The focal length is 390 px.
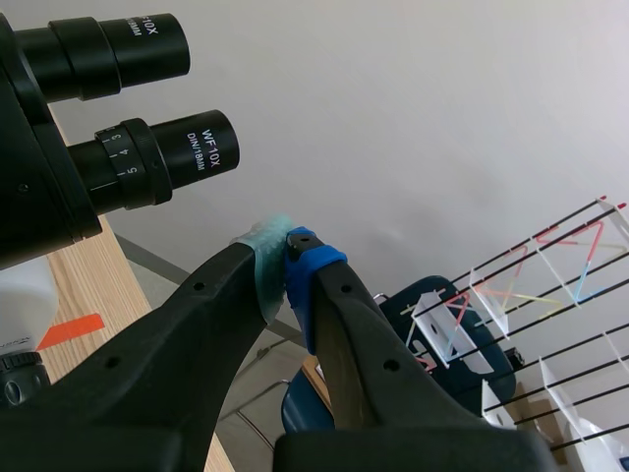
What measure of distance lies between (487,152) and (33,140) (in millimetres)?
1161

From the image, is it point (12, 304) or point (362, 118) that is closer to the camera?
point (12, 304)

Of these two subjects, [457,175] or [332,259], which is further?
[457,175]

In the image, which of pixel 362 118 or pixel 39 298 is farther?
pixel 362 118

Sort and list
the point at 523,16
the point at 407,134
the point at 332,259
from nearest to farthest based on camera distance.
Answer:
the point at 332,259
the point at 523,16
the point at 407,134

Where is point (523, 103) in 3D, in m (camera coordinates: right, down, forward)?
(0.541, -0.348, 1.017)

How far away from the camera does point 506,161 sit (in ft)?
3.690

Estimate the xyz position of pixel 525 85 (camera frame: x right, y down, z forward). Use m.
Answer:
(0.531, -0.387, 0.987)

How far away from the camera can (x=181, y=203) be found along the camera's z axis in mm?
1249

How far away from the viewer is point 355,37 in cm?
92.6

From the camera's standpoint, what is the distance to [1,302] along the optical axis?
19.0cm

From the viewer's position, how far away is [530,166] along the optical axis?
3.715 feet

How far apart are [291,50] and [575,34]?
0.687 meters

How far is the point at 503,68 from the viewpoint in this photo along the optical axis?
96.3 centimetres

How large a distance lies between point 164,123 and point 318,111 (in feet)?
3.069

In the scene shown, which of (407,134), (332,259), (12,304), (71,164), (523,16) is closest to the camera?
(332,259)

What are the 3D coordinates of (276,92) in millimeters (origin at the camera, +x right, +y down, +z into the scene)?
(-117, -375, 1020)

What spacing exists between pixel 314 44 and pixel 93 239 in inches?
27.77

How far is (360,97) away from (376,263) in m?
0.595

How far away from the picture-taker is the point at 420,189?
3.914 feet

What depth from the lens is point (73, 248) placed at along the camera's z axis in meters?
0.469

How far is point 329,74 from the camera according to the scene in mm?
983

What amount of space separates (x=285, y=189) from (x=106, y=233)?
738 mm
